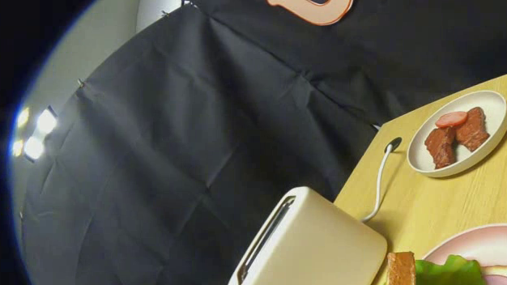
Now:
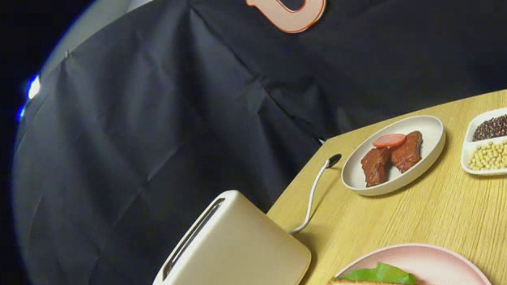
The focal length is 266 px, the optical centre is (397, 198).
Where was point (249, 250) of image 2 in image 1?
[324, 244]
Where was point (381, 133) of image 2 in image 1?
[440, 112]
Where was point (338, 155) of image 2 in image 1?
[398, 139]
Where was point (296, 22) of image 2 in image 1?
[328, 14]
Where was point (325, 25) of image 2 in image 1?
[358, 13]
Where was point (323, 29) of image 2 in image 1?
[357, 17]
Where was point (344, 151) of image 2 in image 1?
[404, 134]
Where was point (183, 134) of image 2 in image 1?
[234, 137]
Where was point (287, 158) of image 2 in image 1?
[343, 147]
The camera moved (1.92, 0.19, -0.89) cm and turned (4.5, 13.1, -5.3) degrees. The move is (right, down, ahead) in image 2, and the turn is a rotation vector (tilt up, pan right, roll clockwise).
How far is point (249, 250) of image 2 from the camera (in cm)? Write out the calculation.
In image 1: (324, 244)
Lens distortion: too large to triangulate
Depth ≈ 28.3 cm
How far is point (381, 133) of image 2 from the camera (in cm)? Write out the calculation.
In image 1: (440, 112)
Lens distortion: too large to triangulate
Depth ≈ 54.1 cm
